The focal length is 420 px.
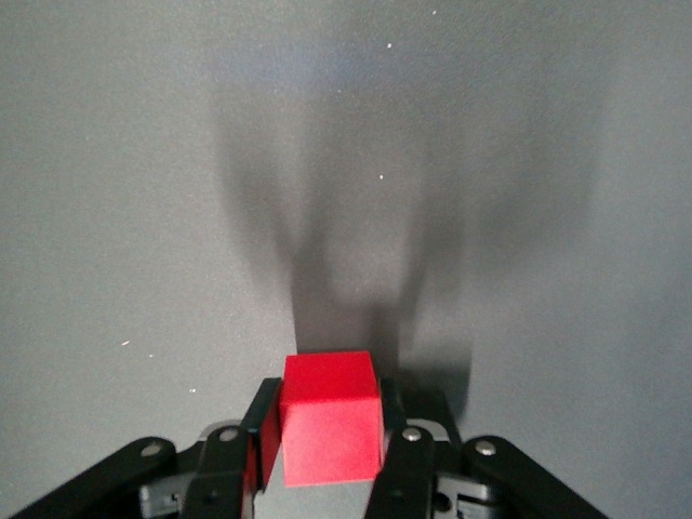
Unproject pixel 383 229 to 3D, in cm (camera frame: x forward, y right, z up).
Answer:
(16.6, 1.4, 1.2)

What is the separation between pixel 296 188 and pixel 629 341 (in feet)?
0.509

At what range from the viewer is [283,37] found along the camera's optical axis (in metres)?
0.144

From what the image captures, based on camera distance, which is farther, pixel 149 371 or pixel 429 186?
pixel 149 371

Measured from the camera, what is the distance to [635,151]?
0.504 feet

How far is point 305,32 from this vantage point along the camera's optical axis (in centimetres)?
14.4

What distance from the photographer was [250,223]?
16.6cm

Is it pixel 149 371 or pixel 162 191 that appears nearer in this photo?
pixel 162 191

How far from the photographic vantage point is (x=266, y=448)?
13.2 cm

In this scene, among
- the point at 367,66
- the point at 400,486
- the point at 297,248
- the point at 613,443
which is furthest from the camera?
the point at 613,443

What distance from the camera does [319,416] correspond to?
5.68 inches

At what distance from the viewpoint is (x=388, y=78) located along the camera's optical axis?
0.485 ft

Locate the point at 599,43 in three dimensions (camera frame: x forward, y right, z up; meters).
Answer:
(0.143, 0.086, 0.075)

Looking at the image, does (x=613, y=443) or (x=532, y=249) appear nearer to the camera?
(x=532, y=249)

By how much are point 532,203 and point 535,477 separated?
10.1cm

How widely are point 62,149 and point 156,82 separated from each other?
0.046 meters

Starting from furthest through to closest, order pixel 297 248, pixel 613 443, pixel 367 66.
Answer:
1. pixel 613 443
2. pixel 297 248
3. pixel 367 66

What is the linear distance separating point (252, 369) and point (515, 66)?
160 millimetres

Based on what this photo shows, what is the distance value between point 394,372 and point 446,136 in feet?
0.334

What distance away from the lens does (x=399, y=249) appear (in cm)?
16.8

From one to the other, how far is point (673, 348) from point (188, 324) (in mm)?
210

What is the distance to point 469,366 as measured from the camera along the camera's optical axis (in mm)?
184

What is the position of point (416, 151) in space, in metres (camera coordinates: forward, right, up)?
(0.156, 0.025, 0.041)
